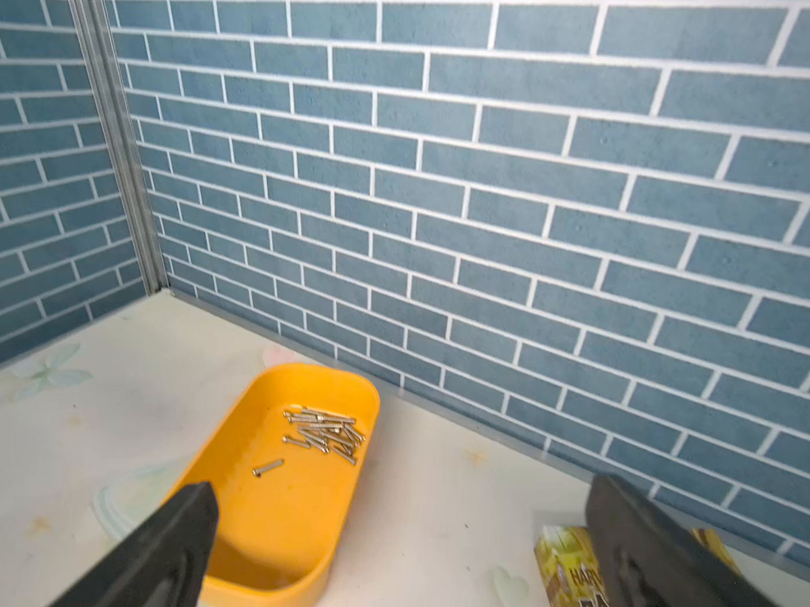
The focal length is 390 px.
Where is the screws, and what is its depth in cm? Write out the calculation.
Pixel: (326, 434)
Opposite edges: (283, 413), (360, 445)
Span in the image = √((360 − 283)² + (445 − 413)²) = 83 px
Physical span ≈ 11.5 cm
Depth = focal length × physical span ÷ span in the image = 390 × 11.5 ÷ 83 = 54.0 cm
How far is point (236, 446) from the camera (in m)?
0.469
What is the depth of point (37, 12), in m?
0.570
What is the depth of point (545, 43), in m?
0.365
